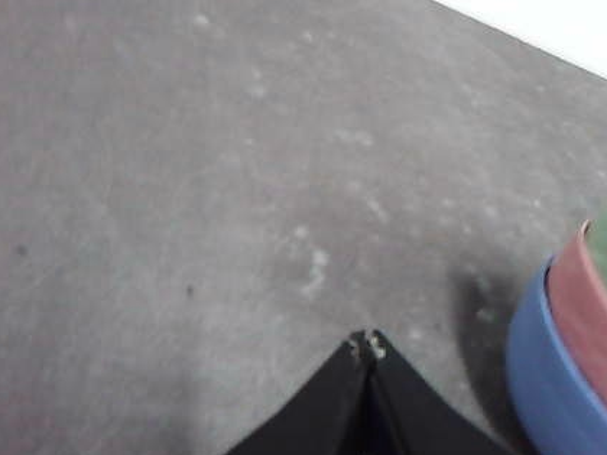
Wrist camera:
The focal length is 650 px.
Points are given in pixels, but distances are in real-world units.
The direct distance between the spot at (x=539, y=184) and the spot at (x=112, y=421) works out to 44.3 cm.
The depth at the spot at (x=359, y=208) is 43.1 cm.
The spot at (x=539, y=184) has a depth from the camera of 57.9 cm.
